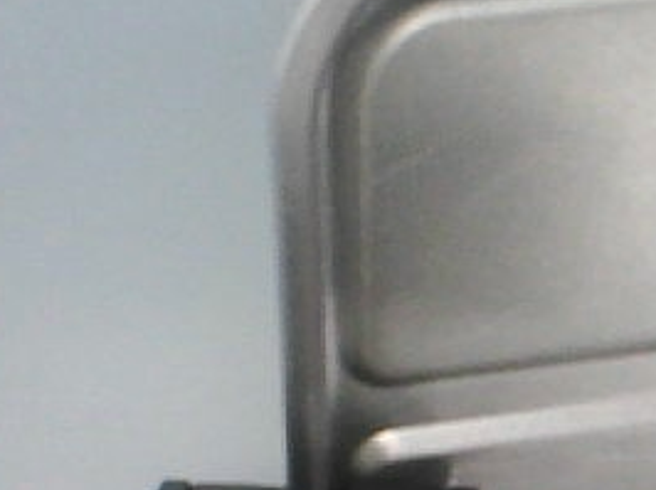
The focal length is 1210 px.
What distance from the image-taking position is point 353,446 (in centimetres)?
11.8

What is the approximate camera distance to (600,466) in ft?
0.426

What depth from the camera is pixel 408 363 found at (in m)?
0.121

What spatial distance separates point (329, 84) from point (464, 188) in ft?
0.057

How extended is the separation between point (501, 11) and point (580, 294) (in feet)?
0.100

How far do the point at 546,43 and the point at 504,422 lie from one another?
38 mm

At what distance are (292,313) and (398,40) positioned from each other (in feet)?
0.087

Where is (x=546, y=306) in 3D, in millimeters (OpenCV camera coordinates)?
(22, 6, 124)

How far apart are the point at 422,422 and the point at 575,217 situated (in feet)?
0.083

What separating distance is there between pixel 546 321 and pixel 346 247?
0.023m

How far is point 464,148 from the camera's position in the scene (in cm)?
11.5

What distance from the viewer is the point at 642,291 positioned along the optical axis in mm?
126

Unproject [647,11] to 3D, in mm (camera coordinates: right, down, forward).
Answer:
(30, -22, 116)

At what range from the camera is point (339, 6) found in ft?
0.348

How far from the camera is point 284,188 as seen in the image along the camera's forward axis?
4.26 inches

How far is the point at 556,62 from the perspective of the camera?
0.378ft

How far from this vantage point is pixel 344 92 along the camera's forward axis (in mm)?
110

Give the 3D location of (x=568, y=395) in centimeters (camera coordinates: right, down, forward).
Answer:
(2.5, 1.6, 12.7)
